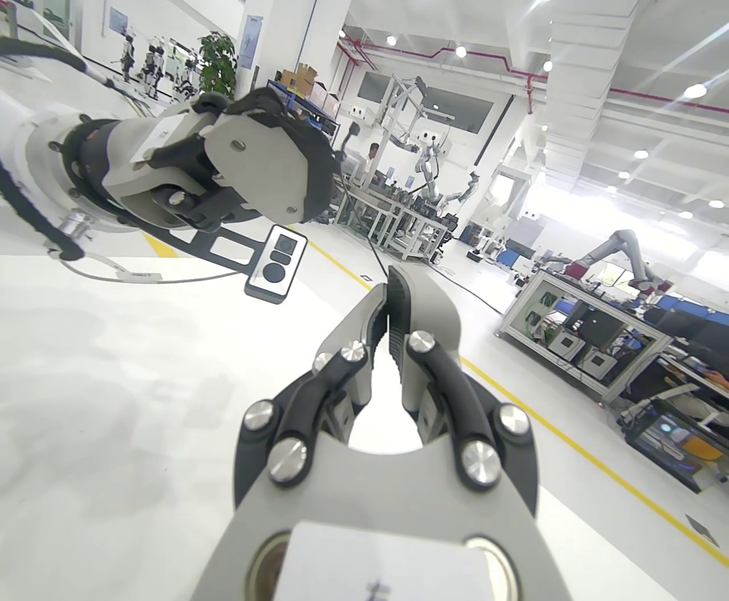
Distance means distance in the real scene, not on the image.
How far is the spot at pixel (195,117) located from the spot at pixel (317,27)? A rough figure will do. The distance is about 6.2 meters.
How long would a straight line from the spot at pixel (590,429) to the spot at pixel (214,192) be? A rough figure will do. roughly 2.9 meters
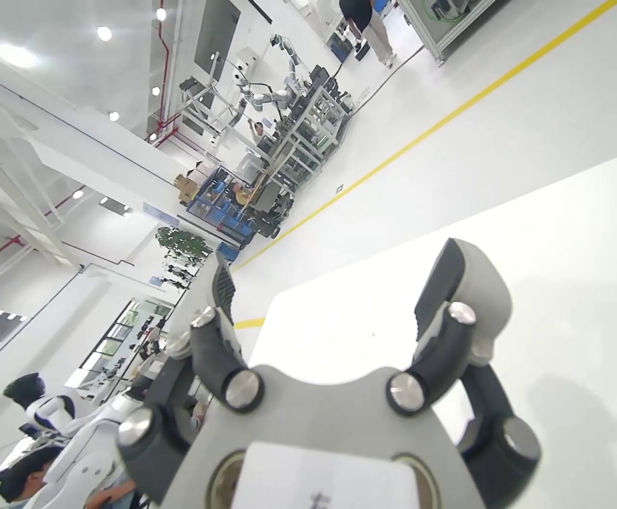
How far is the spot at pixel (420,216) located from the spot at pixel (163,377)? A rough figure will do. The distance is about 1.6 meters.
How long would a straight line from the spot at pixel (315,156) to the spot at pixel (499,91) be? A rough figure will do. roughly 3.1 meters
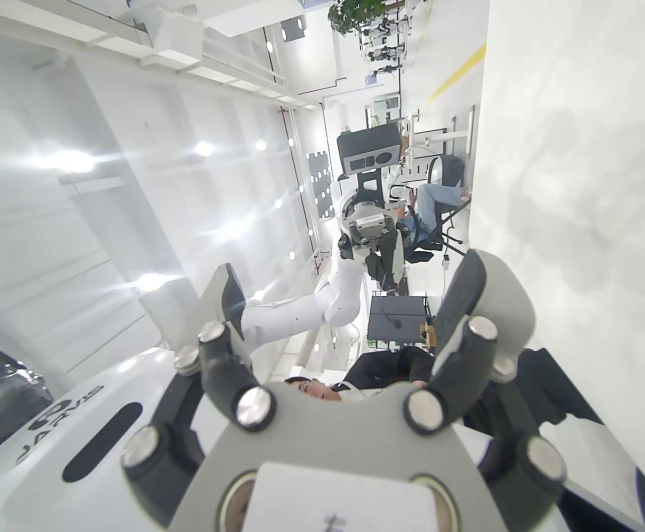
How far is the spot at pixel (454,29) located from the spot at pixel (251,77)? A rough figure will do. The distance is about 4.0 meters.
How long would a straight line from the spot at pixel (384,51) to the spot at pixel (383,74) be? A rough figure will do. roughly 0.5 meters
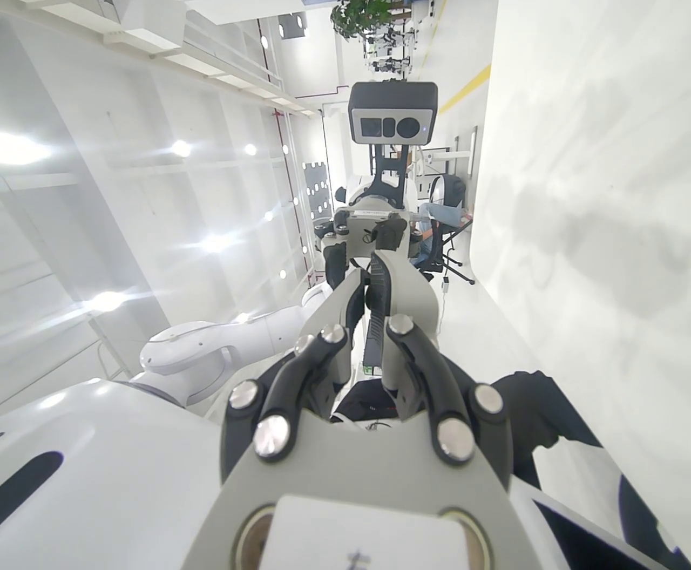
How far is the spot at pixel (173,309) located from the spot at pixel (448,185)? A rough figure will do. The distance is about 4.2 meters.
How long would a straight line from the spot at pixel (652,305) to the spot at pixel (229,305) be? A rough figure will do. roughly 5.2 meters
